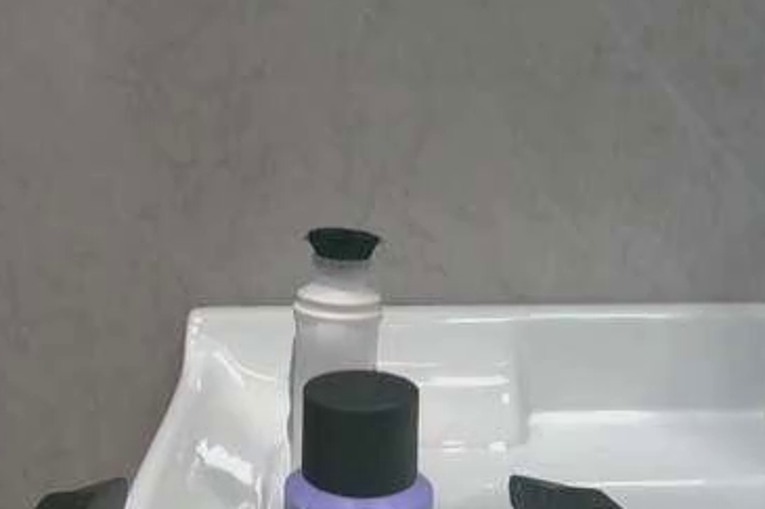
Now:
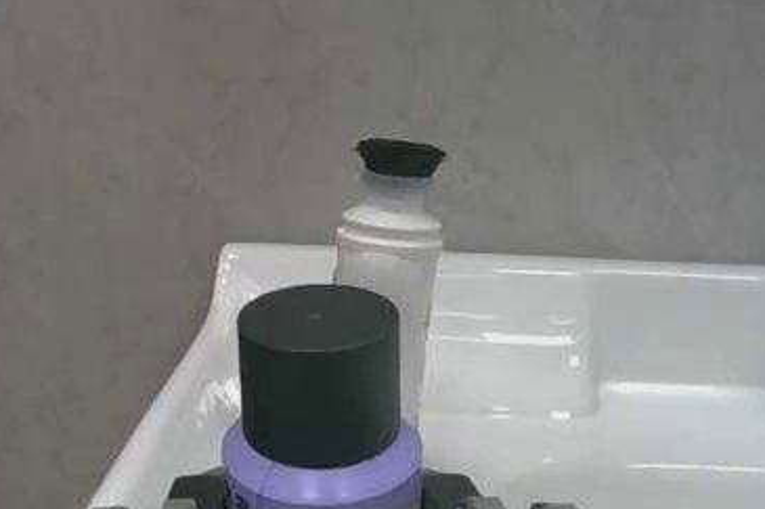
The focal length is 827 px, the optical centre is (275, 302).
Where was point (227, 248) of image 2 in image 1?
[194, 312]
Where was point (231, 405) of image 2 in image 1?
[210, 456]
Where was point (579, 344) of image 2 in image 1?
[510, 383]
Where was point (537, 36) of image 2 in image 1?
[455, 116]
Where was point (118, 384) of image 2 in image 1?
[98, 440]
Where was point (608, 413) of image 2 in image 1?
[539, 441]
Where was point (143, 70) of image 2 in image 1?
[110, 157]
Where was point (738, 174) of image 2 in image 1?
[634, 226]
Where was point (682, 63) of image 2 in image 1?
[579, 135]
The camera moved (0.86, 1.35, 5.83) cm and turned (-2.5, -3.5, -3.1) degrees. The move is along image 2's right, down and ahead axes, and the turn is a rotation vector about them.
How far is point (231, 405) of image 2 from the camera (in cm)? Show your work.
In image 1: (210, 456)
Lens distortion: small
Without the rotation = (210, 456) rotated by (2.5, 3.5, 3.1) degrees = (254, 416)
Disparity in x = 254 − 231 = 23 px
Pixels from centre = 254 − 275 = -21 px
Depth = (focal length × move right − pixels from centre × move ahead) ÷ disparity = (827 × 0.86 − (-21) × 5.83) ÷ 23 = (711.22 − (-122.43)) ÷ 23 = 833.65 ÷ 23 = 36.2 cm
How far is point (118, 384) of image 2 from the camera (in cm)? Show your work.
In image 1: (98, 440)
Lens distortion: small
Without the rotation = (98, 440) rotated by (2.5, 3.5, 3.1) degrees = (145, 394)
Disparity in x = 145 − 118 = 27 px
Pixels from centre = 145 − 275 = -130 px
Depth = (focal length × move right − pixels from centre × move ahead) ÷ disparity = (827 × 0.86 − (-130) × 5.83) ÷ 27 = (711.22 − (-757.9)) ÷ 27 = 1469.12 ÷ 27 = 54.4 cm
